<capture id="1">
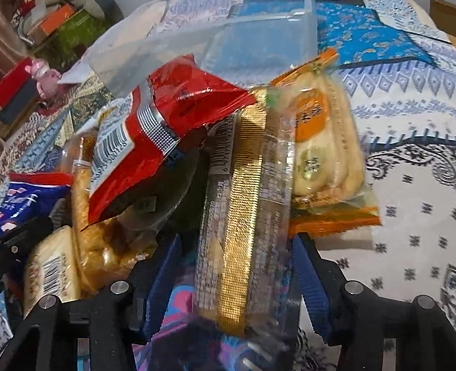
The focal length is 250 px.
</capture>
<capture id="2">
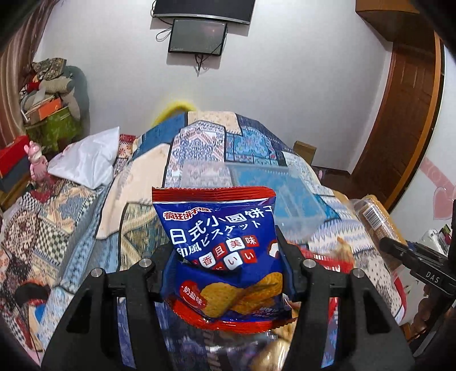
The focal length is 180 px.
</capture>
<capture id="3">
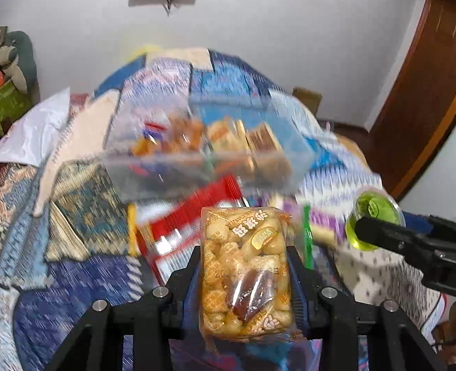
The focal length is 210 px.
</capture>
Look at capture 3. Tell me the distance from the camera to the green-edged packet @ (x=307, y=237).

~0.218 metres

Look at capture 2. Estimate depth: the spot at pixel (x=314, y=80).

~1.270 metres

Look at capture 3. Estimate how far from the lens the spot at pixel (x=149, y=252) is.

~0.179 metres

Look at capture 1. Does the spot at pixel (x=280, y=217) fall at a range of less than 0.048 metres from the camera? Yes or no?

no

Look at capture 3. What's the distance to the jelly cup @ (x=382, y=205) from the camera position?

~0.149 metres

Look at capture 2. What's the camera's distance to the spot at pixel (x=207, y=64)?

~1.130 metres

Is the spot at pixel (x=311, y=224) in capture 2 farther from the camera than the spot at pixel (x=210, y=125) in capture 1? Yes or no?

yes

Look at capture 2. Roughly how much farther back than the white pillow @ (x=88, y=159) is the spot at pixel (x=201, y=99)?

~0.668 metres

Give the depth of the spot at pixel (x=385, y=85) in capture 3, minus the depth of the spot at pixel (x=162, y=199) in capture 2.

1.438 metres

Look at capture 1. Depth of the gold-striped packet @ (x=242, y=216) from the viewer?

~0.105 metres

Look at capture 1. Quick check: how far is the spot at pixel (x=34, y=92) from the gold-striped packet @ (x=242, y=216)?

~1.281 metres

